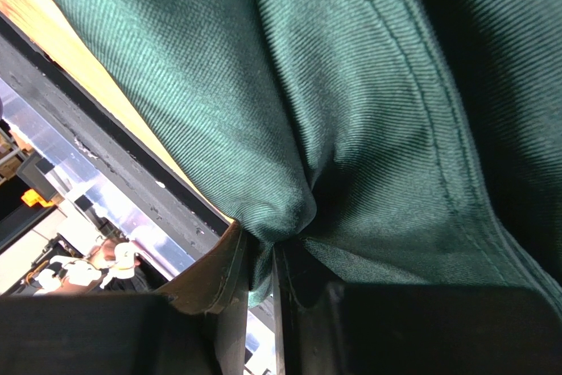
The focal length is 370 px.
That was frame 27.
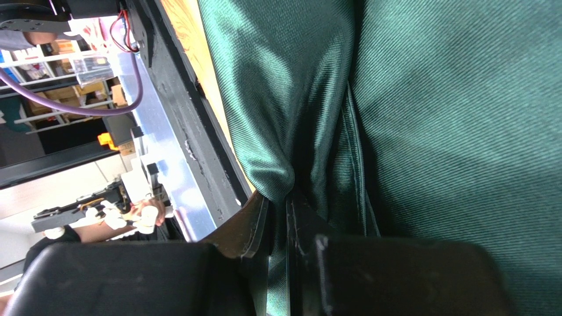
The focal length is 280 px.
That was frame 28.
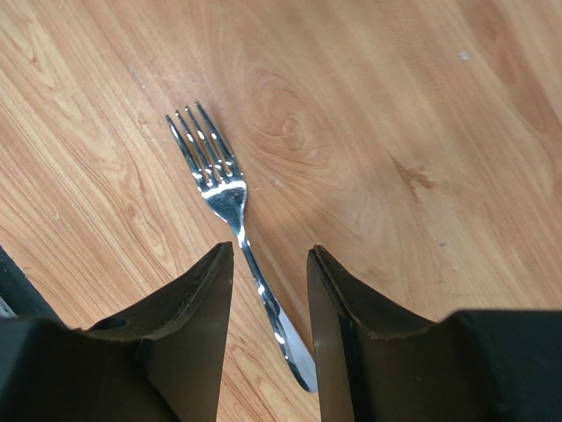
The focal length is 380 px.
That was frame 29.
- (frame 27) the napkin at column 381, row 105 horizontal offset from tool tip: 2.4 centimetres right
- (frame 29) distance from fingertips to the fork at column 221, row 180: 5.7 centimetres
